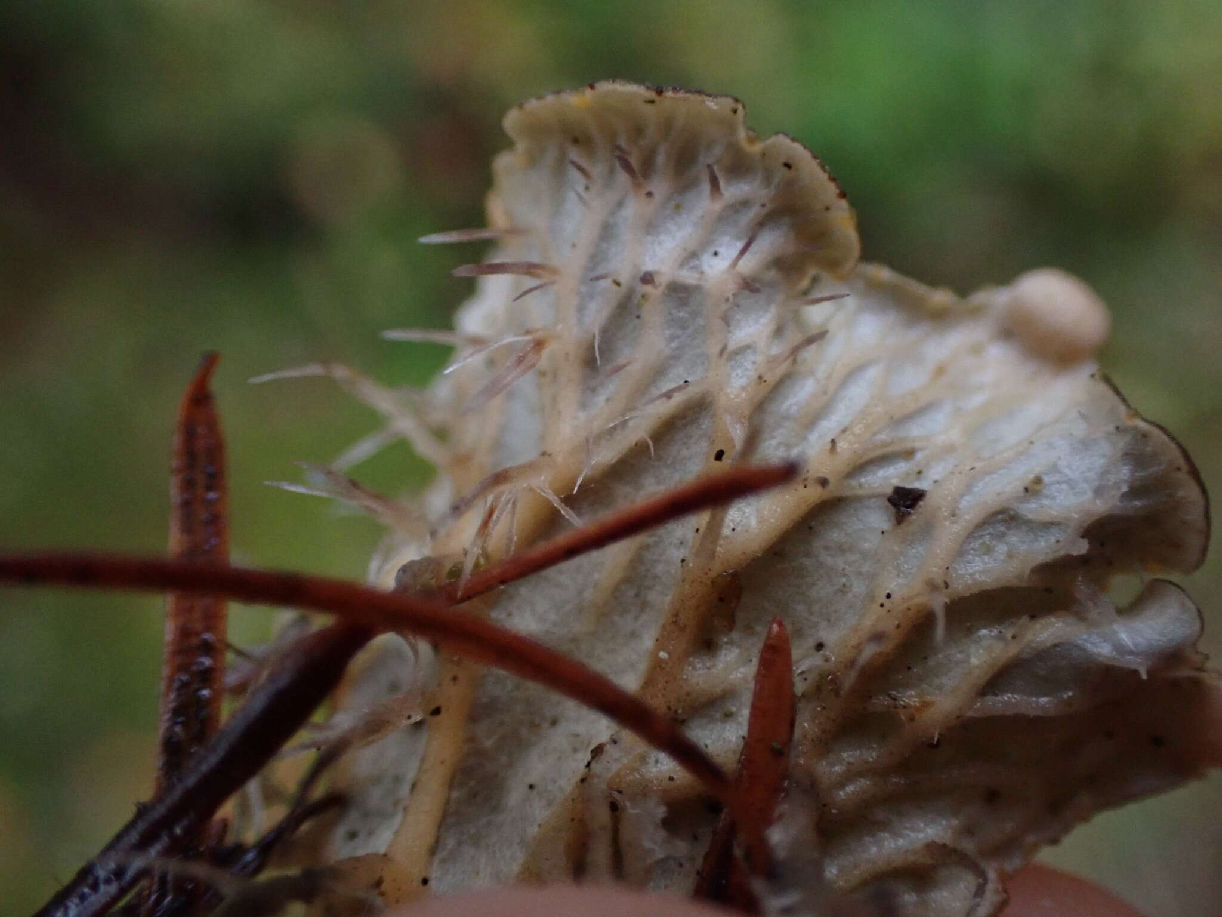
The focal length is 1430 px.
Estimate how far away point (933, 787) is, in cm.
3.4
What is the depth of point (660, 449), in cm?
3.5
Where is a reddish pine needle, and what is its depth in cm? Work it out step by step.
Position in the image: (193, 610)
Edges: (164, 786), (208, 353)
Size in the image = √((208 − 164)² + (786 − 353)²) = 435 px
True size ≈ 1.1 cm
Depth = focal length × true size / size in the image = 1430 × 1.1 / 435 = 3.6 cm
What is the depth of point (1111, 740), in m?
0.04
